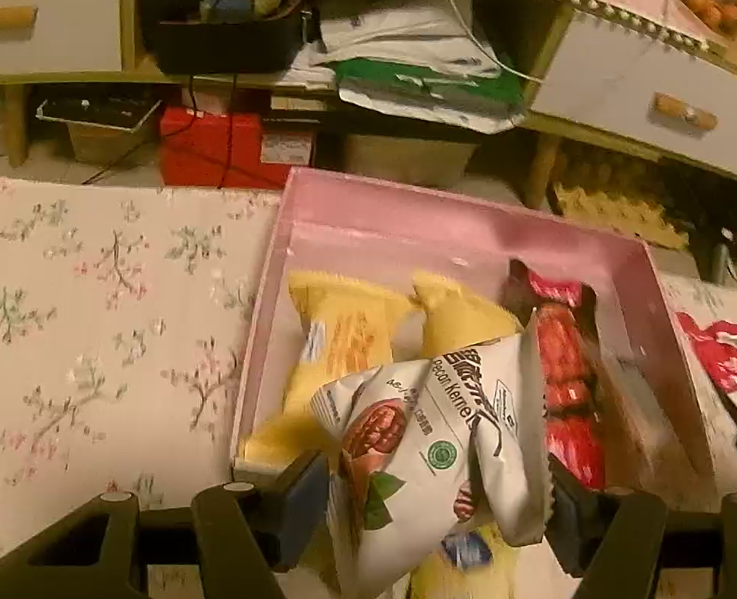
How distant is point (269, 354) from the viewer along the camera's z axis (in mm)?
308

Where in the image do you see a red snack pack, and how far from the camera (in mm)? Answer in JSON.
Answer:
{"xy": [566, 376], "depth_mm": 316}

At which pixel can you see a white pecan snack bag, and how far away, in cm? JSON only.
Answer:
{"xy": [437, 442], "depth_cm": 13.3}

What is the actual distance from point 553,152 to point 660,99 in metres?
0.192

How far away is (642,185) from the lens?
98.9 cm

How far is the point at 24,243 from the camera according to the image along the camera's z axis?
1.044 ft

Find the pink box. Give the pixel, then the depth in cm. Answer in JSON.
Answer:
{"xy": [323, 216], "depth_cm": 37.0}

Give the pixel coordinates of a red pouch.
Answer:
[730,356]

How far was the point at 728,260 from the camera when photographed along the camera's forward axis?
35.70 inches

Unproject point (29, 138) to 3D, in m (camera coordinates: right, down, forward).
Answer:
(-0.574, -0.274, 0.801)

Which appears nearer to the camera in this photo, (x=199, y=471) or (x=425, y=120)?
(x=199, y=471)

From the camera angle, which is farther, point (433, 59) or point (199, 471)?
point (433, 59)

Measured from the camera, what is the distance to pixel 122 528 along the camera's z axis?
3.05 inches

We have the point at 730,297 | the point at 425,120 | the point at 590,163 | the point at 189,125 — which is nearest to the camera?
the point at 730,297

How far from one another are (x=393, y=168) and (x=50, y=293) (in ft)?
2.088

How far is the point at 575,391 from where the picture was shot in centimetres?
31.0

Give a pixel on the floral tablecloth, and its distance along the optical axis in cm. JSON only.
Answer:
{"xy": [28, 344], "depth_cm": 27.7}

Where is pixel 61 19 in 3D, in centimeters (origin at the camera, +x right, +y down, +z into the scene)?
(-39.6, -35.5, 57.4)

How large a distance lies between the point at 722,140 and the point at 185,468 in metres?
0.865

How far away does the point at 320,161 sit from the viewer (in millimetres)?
893

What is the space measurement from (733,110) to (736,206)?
0.261m

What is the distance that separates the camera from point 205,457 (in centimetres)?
26.1
